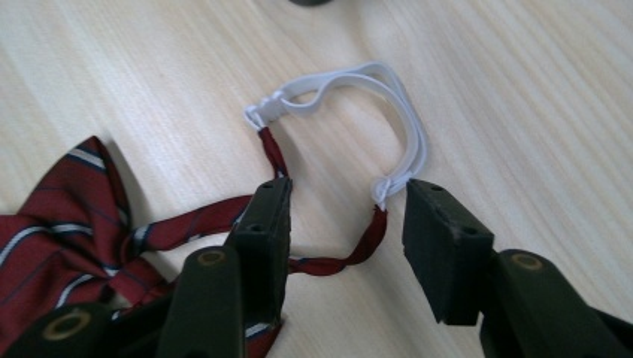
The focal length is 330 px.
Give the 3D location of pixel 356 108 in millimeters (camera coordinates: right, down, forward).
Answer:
(18, -32, 145)

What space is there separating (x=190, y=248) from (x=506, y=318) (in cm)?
12.9

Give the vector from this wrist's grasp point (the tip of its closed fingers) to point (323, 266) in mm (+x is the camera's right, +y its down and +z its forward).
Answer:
(-6, 31, 26)

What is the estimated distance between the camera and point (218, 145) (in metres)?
0.148

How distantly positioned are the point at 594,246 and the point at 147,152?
204 mm

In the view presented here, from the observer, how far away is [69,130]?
0.152m

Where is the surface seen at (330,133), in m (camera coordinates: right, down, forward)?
(0.007, -0.020, 0.145)

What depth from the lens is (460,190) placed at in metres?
0.142

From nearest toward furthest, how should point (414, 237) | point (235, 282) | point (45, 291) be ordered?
point (235, 282) → point (414, 237) → point (45, 291)

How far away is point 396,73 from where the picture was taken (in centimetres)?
14.4

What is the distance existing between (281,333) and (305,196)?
6.3 centimetres

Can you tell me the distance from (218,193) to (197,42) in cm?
7.0

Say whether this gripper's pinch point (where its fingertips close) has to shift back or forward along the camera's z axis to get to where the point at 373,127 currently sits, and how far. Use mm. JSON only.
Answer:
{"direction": "forward", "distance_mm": 32}

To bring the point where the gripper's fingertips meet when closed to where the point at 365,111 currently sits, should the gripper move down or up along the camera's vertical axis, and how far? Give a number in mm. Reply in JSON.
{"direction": "up", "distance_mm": 37}

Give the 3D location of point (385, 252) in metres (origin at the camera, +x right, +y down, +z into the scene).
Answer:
(0.031, 0.033, 0.144)

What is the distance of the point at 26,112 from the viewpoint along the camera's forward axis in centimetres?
15.3

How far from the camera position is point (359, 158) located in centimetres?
14.5

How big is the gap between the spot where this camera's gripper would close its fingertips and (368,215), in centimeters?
3.6

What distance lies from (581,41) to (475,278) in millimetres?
135

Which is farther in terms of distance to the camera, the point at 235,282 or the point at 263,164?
the point at 263,164

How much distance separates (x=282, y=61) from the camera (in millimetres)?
147

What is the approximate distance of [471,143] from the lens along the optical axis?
142mm

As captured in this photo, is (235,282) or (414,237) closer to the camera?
(235,282)

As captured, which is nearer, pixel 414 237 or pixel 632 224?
pixel 414 237

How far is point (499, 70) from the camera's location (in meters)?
0.142

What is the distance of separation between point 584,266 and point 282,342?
13.6 centimetres

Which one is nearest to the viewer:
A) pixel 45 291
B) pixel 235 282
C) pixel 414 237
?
pixel 235 282
